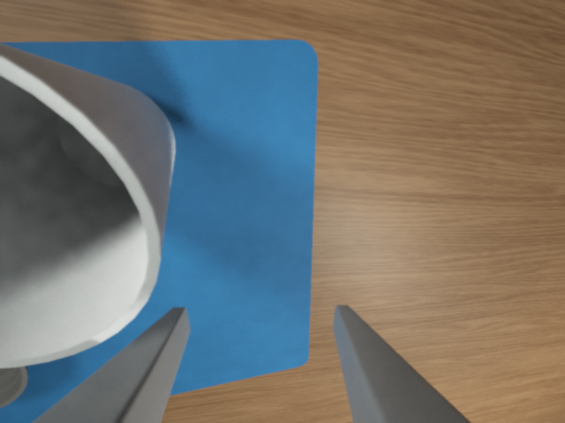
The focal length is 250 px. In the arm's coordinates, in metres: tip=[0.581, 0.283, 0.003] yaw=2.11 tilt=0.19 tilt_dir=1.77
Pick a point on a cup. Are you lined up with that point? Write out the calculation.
Cup: at (76, 206)
Going straight down, the gripper lands at: (247, 224)
Offset right in the picture ≈ -0.086 m
Offset up in the picture ≈ 0.039 m
Picture right, in the arm's axes = (cos(yaw), sin(yaw)) = (cos(2.11), sin(2.11)) = (-0.513, 0.858)
Picture up, in the arm's axes = (-sin(yaw), cos(yaw)) = (-0.858, -0.513)
Move = offset right * picture right + offset up * picture up = -0.086 * (-0.513, 0.858) + 0.039 * (-0.858, -0.513) = (0.011, -0.094) m
Target = tip + move = (0.581, 0.283) + (0.011, -0.094) = (0.592, 0.189) m
Length of the move = sqrt(0.011^2 + (-0.094)^2) = 0.095 m
Lined up (within 0.02 m)? 0.095 >= 0.02, so no
